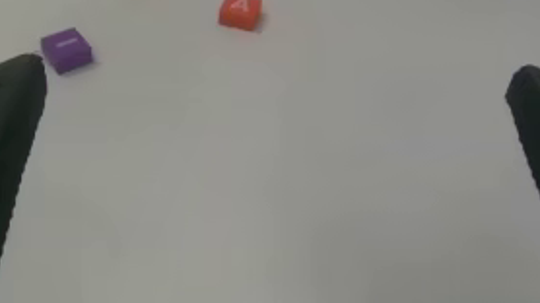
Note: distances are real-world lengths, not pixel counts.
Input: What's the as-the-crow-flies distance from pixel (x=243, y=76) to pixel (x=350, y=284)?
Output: 18.6 cm
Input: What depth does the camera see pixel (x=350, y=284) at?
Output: 37.2 cm
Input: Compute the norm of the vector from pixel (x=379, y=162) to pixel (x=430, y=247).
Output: 7.1 cm
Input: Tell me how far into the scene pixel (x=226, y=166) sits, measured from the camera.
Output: 42.1 cm
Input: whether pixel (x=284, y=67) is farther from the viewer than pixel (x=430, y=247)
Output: Yes
